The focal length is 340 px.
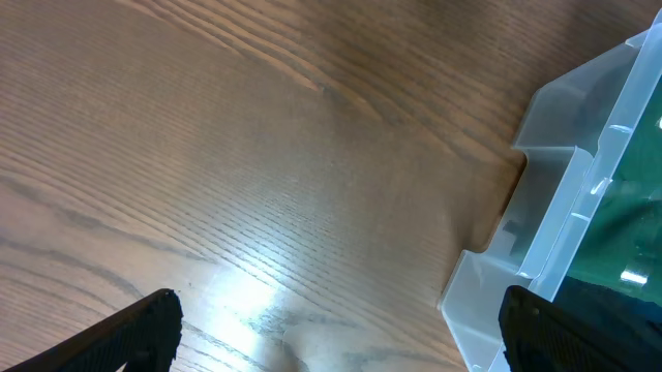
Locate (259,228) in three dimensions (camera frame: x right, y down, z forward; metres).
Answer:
(-0.068, 0.039, 0.308)

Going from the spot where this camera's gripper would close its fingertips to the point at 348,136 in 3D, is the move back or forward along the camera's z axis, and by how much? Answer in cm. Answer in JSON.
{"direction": "forward", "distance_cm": 20.7}

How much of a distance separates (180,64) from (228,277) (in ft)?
0.65

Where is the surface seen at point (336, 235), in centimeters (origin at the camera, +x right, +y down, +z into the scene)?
(0.3, 4.4, 30.9)

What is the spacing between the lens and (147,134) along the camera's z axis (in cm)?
30.0

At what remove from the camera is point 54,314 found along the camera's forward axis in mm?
312

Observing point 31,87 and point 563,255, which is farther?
point 31,87

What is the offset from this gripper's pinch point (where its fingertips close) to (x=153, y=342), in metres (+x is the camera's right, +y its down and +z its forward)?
(-0.046, 0.007, -0.009)

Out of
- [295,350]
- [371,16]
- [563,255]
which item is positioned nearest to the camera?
[563,255]

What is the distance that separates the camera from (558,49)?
0.30m

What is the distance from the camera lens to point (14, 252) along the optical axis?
1.007ft

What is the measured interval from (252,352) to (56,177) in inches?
9.54

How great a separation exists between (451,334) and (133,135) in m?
0.35

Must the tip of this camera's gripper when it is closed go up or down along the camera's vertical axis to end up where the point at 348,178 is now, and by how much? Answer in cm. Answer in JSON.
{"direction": "up", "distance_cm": 4.2}

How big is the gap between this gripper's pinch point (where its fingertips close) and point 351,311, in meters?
0.24

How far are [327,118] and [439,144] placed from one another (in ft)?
0.34

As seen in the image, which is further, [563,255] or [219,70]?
[219,70]

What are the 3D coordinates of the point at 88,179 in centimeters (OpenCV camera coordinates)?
(-22.3, -0.7, 30.2)

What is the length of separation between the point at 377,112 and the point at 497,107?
0.358 ft

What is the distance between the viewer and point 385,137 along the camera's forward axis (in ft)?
0.99

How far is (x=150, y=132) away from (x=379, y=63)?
21.4cm

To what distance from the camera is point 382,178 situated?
0.31m

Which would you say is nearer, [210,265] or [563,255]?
[563,255]

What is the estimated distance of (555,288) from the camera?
17.8 cm

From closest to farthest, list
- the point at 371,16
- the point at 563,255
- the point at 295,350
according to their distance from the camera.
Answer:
the point at 563,255, the point at 371,16, the point at 295,350

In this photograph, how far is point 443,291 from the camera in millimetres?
315

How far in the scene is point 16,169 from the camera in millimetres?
301
